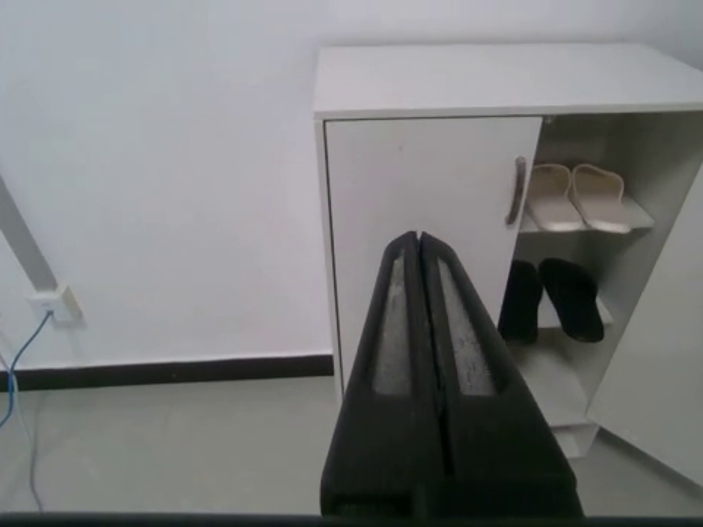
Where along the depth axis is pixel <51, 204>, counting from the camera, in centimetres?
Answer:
91.7
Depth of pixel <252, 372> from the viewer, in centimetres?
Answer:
119.8
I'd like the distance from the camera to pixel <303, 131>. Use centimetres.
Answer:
82.1
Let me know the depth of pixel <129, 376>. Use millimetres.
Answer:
1198
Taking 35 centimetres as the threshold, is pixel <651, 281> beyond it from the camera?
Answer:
Yes
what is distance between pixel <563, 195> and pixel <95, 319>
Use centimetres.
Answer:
99.0
